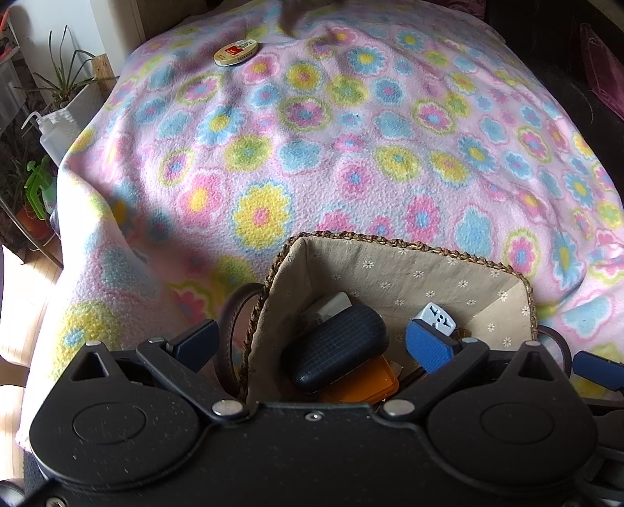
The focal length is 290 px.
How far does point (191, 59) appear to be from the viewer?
1.148 feet

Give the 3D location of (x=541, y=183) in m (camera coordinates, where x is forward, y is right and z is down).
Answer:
(0.289, 0.302, -0.093)

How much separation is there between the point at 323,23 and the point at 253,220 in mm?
421

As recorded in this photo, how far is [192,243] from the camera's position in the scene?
27.3 cm

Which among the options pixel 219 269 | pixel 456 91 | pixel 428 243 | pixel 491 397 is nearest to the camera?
pixel 491 397

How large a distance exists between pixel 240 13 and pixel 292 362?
2.129ft

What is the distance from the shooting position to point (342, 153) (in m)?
0.28

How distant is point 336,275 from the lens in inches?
9.92

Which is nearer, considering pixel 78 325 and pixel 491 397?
pixel 491 397

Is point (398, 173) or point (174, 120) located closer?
point (398, 173)

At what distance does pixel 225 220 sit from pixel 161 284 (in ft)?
0.28

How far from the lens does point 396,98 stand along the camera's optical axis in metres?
0.36

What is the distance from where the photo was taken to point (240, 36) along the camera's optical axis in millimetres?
404

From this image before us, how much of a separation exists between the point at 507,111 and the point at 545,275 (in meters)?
0.30

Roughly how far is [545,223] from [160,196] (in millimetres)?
416

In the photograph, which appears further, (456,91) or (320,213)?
(456,91)

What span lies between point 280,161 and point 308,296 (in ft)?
0.43

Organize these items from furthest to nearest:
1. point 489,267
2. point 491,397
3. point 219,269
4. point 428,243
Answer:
point 219,269 → point 428,243 → point 489,267 → point 491,397

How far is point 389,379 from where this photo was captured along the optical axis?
0.730 ft

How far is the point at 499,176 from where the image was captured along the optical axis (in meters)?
0.29

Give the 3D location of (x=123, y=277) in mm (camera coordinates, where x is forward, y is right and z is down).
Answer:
(160, -125, 15)

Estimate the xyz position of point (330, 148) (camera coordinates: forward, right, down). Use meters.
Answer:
(0.288, 0.018, -0.109)

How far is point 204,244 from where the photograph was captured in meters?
0.27
